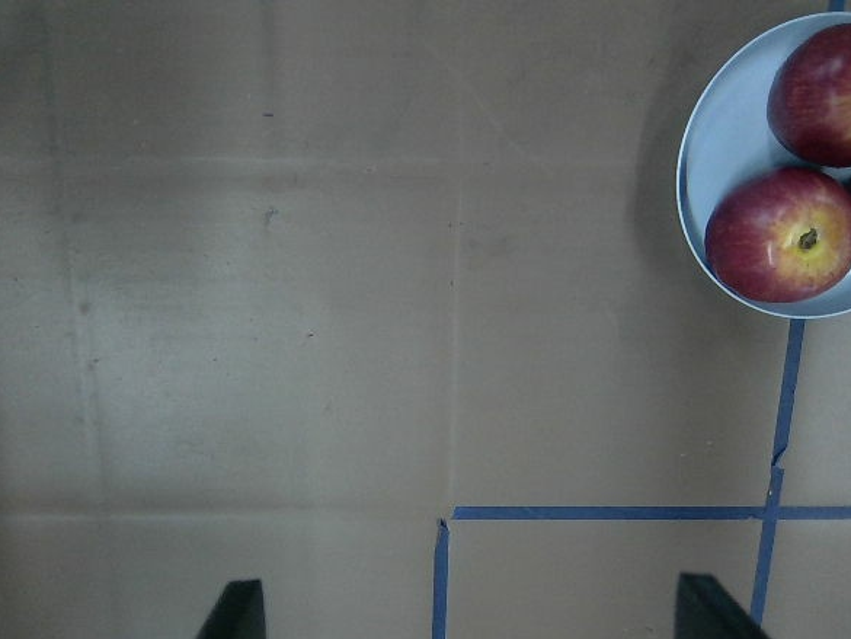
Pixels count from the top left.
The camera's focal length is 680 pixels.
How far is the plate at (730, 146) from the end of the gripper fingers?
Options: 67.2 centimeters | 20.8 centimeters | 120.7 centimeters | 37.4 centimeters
37.4 centimeters
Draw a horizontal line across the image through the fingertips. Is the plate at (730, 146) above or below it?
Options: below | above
above
